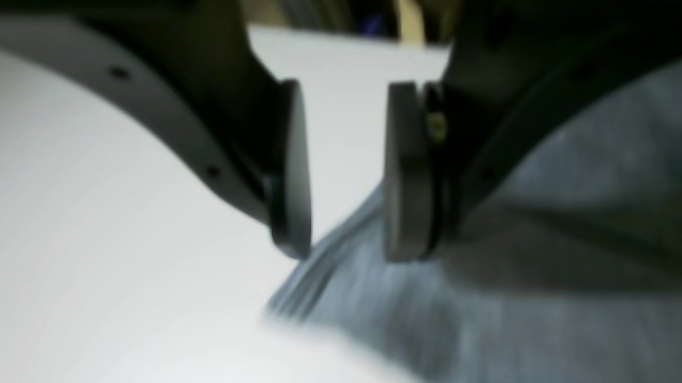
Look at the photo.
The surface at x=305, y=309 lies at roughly 20.7 centimetres from the camera.
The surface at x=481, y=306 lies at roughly 18.0 centimetres from the camera.
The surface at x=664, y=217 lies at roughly 17.3 centimetres from the camera.
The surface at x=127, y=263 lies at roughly 26.6 centimetres from the camera.
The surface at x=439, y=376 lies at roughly 17.2 centimetres from the camera.
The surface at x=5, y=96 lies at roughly 45.5 centimetres from the camera.
